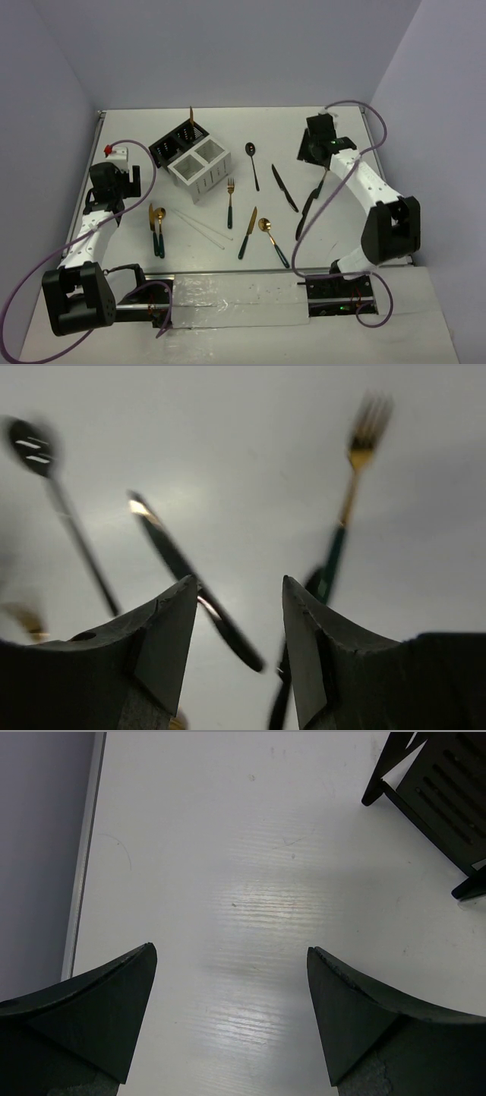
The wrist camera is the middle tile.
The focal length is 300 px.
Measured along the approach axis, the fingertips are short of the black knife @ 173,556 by 9.8 centimeters.
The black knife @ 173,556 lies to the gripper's left.
